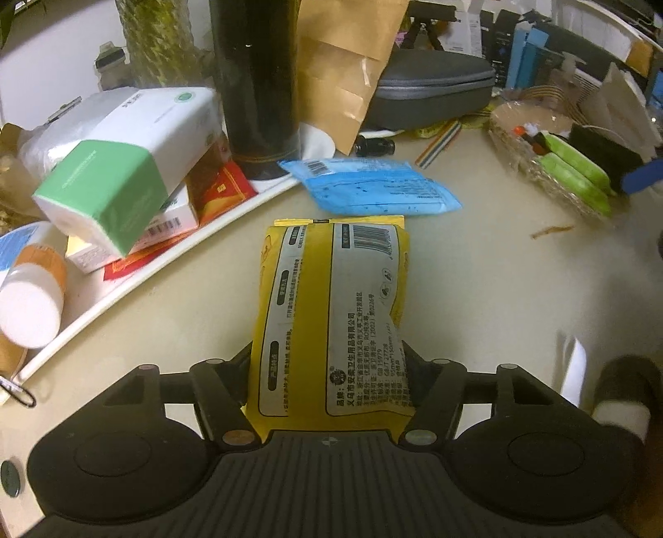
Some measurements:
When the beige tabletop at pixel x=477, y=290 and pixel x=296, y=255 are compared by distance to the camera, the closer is pixel x=296, y=255.
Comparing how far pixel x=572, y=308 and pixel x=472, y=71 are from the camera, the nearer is pixel x=572, y=308.
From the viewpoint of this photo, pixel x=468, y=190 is 257mm away.
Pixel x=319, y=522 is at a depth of 38mm.
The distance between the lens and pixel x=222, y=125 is 219mm.
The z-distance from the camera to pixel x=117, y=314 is 177mm.
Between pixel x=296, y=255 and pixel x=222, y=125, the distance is 153mm.
